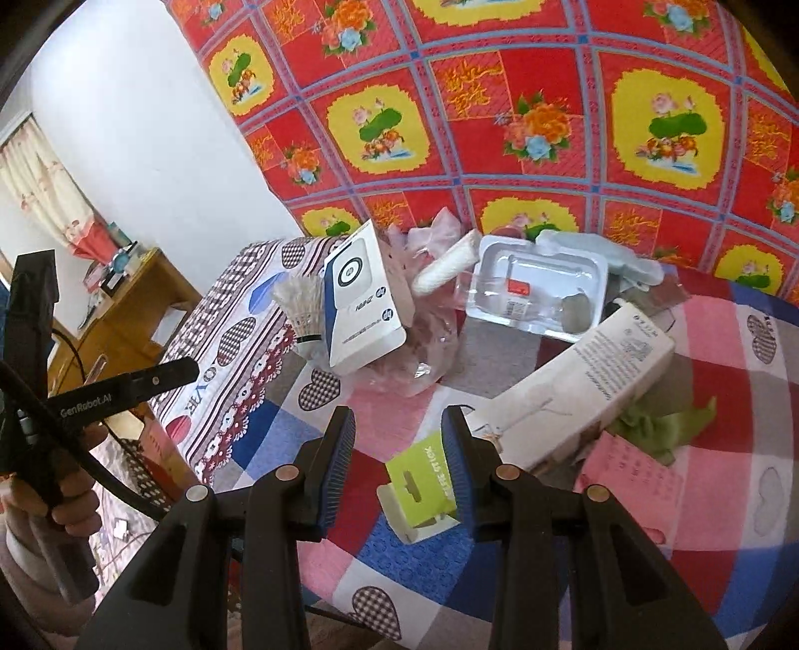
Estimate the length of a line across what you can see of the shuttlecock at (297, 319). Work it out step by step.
True span ≈ 7.7 cm
Opposite edges: (297, 276), (297, 352)
Span in the image = 352 − 276 = 76 px
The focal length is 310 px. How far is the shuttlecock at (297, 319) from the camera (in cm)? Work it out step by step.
Depth = focal length × true span / span in the image = 310 × 7.7 / 76 = 31.4 cm
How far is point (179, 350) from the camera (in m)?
0.454
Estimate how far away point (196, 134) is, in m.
0.372
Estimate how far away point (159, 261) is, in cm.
100.2
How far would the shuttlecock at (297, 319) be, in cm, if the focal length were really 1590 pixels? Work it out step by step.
Depth = focal length × true span / span in the image = 1590 × 7.7 / 76 = 161.1 cm
